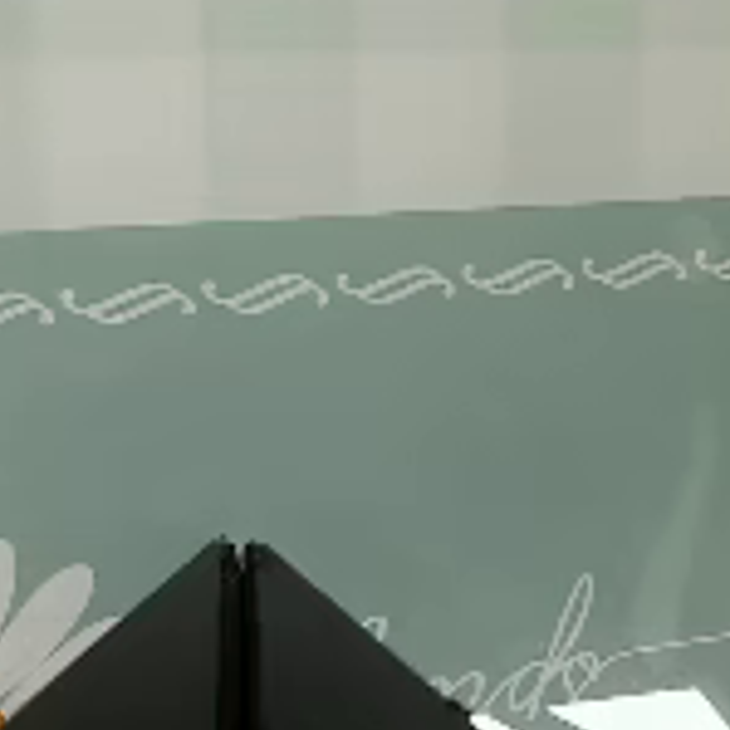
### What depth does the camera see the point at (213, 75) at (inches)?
11.5

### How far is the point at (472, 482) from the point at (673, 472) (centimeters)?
6.6

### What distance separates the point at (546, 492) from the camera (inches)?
13.6

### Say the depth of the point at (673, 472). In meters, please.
0.360

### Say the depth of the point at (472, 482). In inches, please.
13.2

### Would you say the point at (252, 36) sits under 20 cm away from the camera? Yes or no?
No

